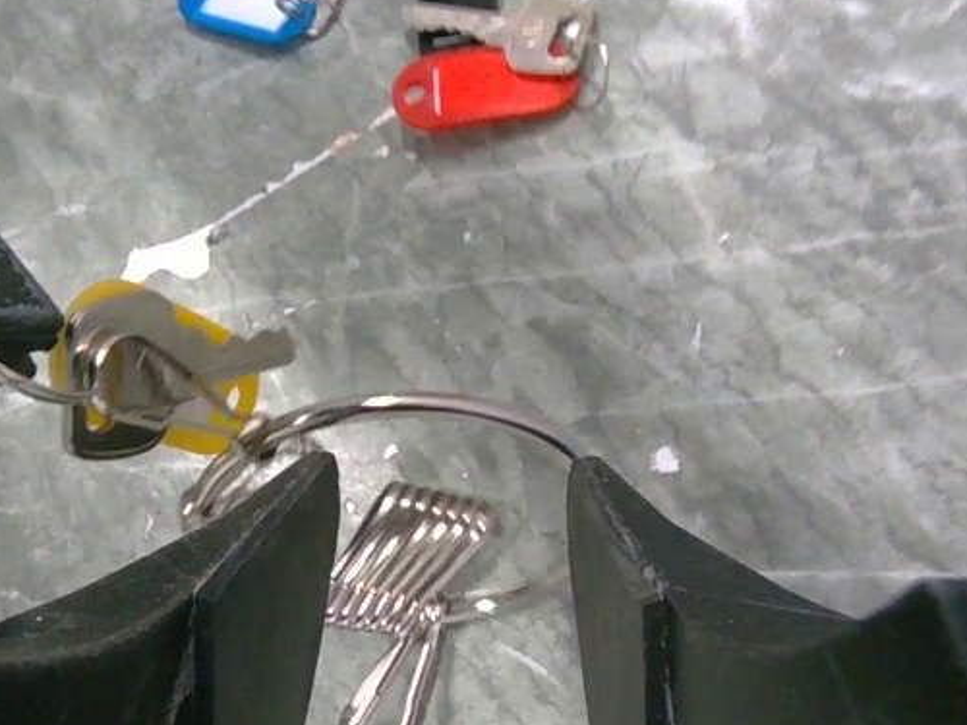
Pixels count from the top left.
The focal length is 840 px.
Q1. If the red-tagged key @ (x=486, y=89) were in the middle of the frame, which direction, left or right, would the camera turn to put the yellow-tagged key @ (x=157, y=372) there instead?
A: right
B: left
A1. B: left

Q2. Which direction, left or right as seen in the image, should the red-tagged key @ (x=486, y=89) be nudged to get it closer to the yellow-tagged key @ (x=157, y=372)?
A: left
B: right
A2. A: left

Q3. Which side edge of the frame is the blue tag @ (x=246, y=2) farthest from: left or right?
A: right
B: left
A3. A: right

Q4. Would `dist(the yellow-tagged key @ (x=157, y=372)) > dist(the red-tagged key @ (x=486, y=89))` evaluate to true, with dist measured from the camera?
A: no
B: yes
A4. A: no

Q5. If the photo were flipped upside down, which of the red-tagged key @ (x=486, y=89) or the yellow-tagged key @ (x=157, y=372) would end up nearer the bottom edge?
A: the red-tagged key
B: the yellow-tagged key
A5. A: the red-tagged key

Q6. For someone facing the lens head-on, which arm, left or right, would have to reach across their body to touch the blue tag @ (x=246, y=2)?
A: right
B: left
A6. B: left

